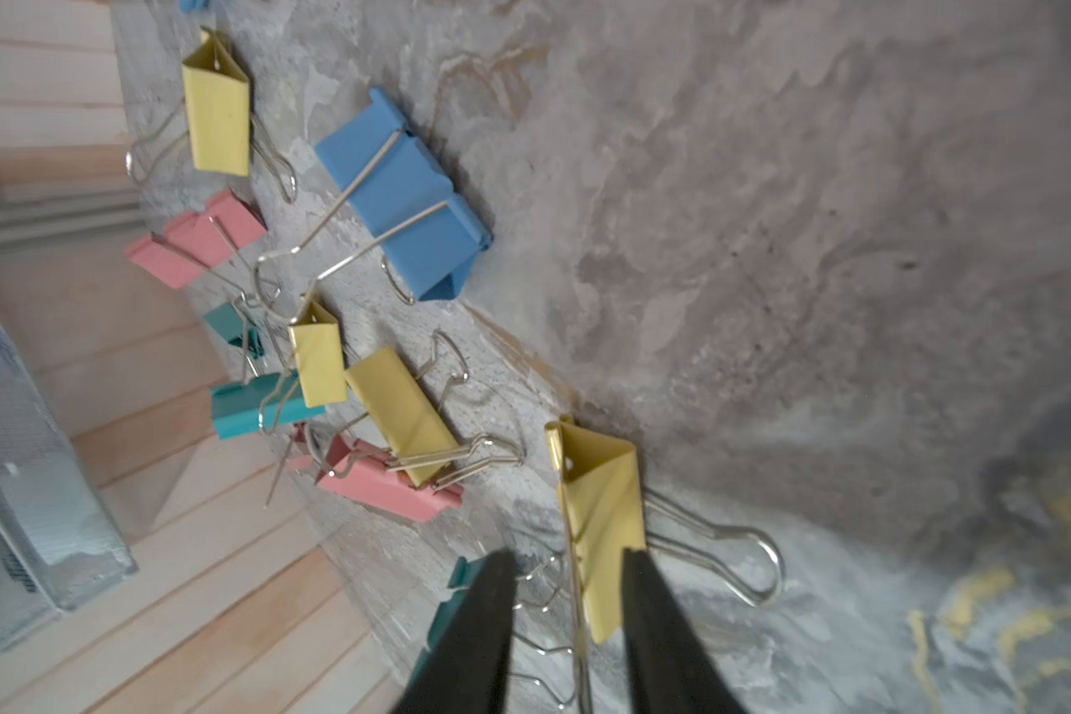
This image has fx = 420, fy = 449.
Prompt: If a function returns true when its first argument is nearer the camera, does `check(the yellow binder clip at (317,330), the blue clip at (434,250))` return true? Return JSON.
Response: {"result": "no"}

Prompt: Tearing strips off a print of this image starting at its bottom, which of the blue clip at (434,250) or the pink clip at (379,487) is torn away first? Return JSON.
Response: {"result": "the pink clip"}

